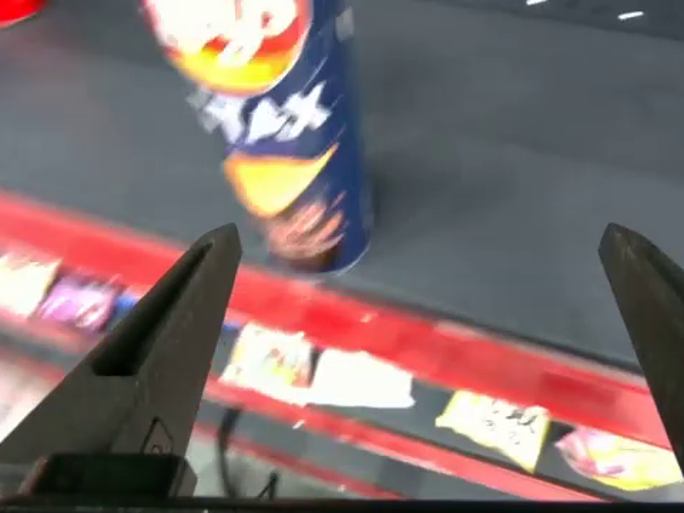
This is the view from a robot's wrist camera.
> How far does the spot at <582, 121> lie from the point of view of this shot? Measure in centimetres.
From the viewpoint of this photo, the spot at <582, 121> is 32.7 cm away.
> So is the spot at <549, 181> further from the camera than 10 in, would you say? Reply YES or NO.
YES.
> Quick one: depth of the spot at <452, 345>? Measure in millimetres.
From the viewpoint of this photo, the spot at <452, 345> is 257 mm away.
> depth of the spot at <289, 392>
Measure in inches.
The distance from the camera to the spot at <289, 392> is 26.0 in.
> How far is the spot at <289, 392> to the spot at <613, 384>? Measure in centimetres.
The spot at <613, 384> lies at a distance from the spot at <289, 392> of about 49.2 cm.
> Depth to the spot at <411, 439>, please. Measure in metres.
In this image, the depth of the spot at <411, 439> is roughly 0.625 m.
